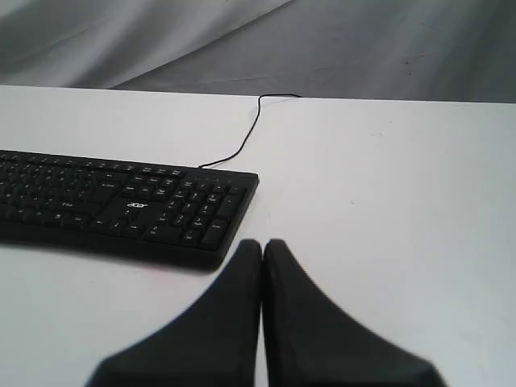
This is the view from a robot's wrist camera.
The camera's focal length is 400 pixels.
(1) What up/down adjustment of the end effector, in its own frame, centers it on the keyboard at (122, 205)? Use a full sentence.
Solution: In the end effector's frame, the vertical correction needed to align with the keyboard at (122, 205) is 10.2 cm down.
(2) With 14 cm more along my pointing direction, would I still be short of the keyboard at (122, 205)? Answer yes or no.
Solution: Yes
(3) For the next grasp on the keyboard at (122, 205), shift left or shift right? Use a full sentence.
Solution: Relative to the gripper, the keyboard at (122, 205) is on the left.
